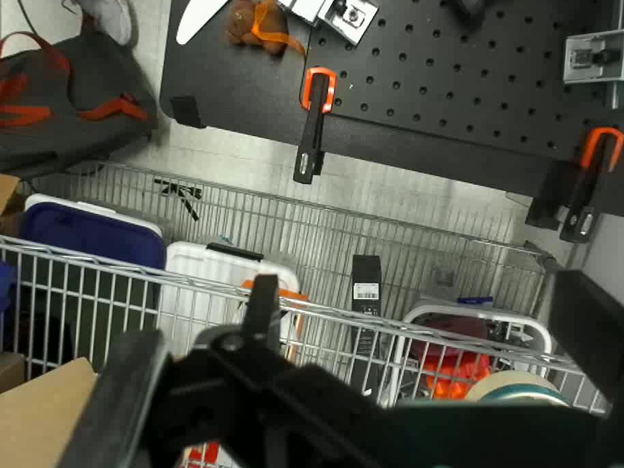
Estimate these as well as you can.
### What's the z-distance of the black table at (434, 143) from the camera, in centimeters?
approx. 51.6 cm

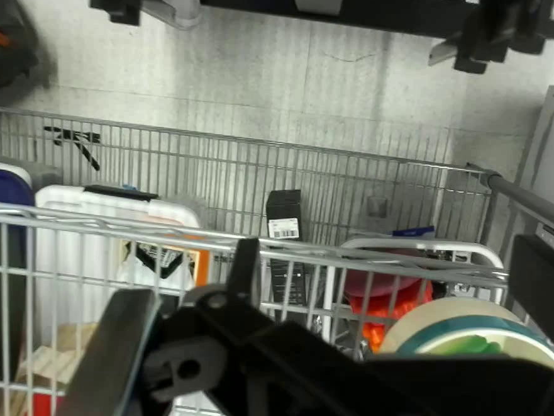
### What's the z-distance of the pot at (436, 314) from the camera, in centimeters?
approx. 31.9 cm

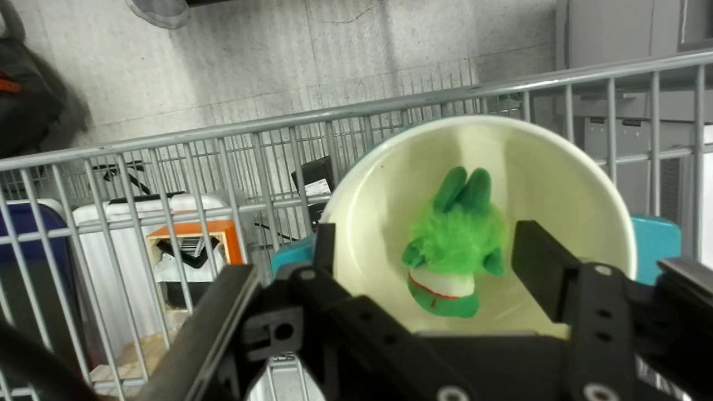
### What's the z-distance of the white pot at (556, 166) from the camera, in centimeters?
approx. 17.5 cm

